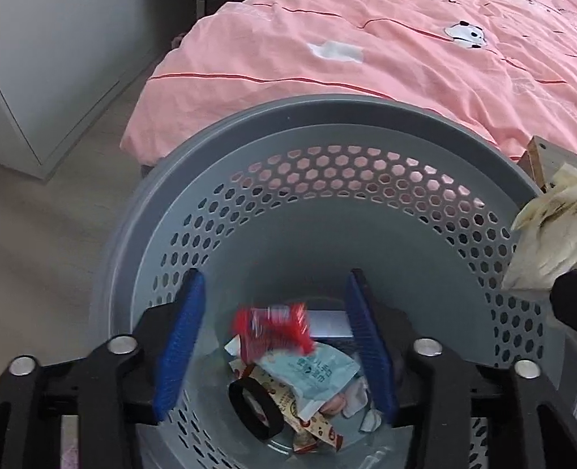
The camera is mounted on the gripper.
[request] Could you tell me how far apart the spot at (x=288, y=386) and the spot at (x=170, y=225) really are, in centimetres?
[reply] 19.2 cm.
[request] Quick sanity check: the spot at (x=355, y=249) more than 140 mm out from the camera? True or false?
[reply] True.
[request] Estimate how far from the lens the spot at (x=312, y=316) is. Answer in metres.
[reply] 0.356 m.
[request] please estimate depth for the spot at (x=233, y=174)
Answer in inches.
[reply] 8.4 in.
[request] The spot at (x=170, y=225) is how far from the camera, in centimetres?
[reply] 18.4 cm.
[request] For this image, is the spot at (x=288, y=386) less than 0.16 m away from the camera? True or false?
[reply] False.
